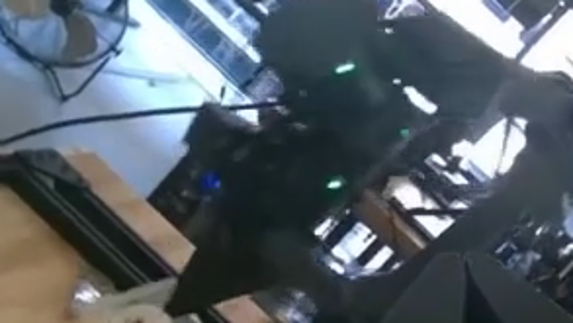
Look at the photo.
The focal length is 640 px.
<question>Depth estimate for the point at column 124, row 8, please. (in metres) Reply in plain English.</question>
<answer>The depth of the point at column 124, row 8 is 3.496 metres.</answer>
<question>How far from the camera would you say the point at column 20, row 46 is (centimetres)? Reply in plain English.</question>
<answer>In this image, the depth of the point at column 20, row 46 is roughly 312.7 centimetres.</answer>
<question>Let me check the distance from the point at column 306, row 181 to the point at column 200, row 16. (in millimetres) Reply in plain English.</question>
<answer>The vector from the point at column 306, row 181 to the point at column 200, row 16 has a length of 4153 millimetres.</answer>
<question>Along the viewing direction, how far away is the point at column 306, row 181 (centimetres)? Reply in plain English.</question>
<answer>The point at column 306, row 181 sits 40.1 centimetres from the camera.</answer>
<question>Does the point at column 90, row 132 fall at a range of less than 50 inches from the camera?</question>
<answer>No</answer>
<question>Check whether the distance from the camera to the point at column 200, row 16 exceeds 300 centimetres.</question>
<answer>Yes</answer>
